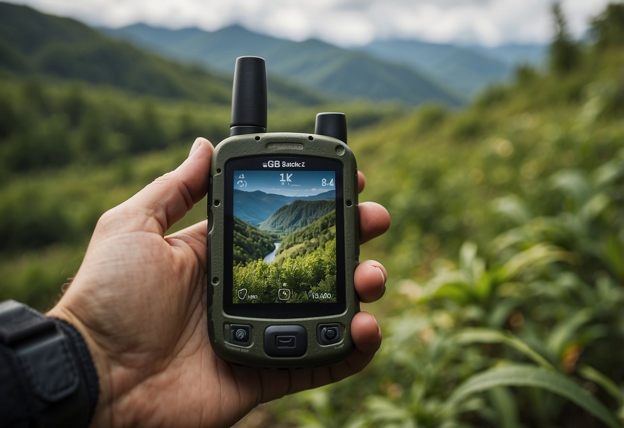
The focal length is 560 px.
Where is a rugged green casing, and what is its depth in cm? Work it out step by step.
Pixel: (219, 250)
Opposite edges: (275, 366), (283, 132)
Size in pixels = √((283 - 275)² + (366 - 132)²) = 234 px
Real size ≈ 12.3 cm
Depth = focal length · real size / size in pixels = 560 · 12.3 / 234 = 29.4 cm
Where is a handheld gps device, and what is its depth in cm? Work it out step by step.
Pixel: (280, 236)
Opposite edges: (263, 59), (287, 366)
Size in pixels = √((287 - 263)² + (366 - 59)²) = 308 px
Real size ≈ 16.2 cm
Depth = focal length · real size / size in pixels = 560 · 16.2 / 308 = 29.5 cm
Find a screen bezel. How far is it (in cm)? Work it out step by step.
Pixel: (229, 239)
Opposite edges: (281, 155), (284, 317)
Size in pixels = √((284 - 281)² + (317 - 155)²) = 162 px
Real size ≈ 8.5 cm
Depth = focal length · real size / size in pixels = 560 · 8.5 / 162 = 29.4 cm
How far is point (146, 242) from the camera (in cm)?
28.2
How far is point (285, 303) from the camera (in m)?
0.29
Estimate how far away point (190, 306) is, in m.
0.30
